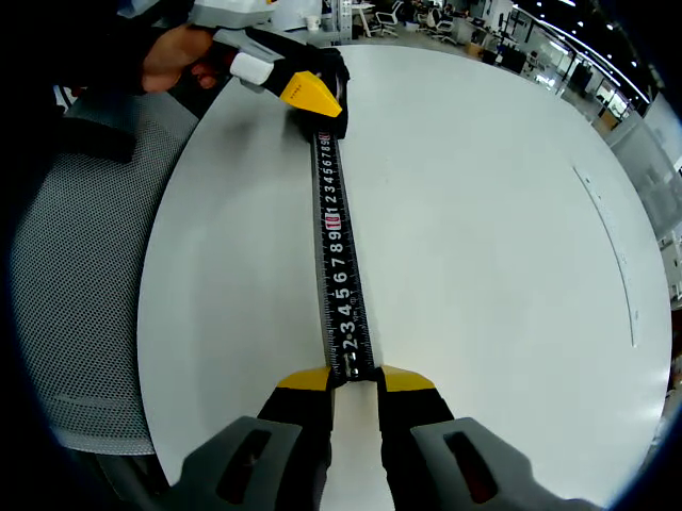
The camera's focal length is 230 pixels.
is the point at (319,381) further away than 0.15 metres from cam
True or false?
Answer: false
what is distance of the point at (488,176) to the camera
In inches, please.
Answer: 7 inches or so.
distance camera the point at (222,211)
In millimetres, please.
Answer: Roughly 170 millimetres from the viewpoint.
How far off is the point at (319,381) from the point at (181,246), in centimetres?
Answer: Approximately 17 centimetres.
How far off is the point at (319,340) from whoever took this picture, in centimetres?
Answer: Looks like 13 centimetres.
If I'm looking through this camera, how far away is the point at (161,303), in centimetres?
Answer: About 14 centimetres.
